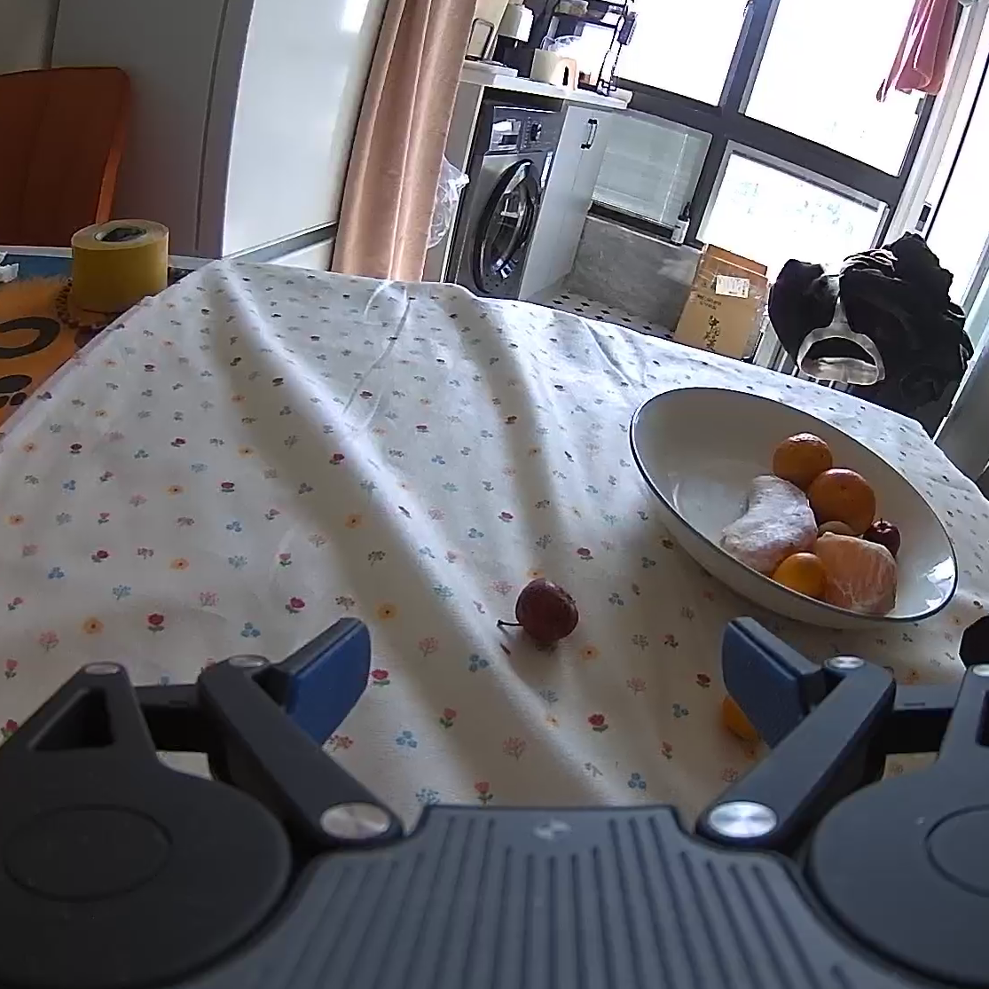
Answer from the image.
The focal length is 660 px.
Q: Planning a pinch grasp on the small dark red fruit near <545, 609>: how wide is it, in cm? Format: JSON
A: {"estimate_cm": 2.7}
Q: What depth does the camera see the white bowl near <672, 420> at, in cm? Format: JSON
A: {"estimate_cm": 39.1}
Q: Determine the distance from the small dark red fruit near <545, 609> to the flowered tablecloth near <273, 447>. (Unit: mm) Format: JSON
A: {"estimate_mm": 166}
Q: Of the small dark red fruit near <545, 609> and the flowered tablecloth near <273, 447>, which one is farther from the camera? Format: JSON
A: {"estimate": "flowered tablecloth"}
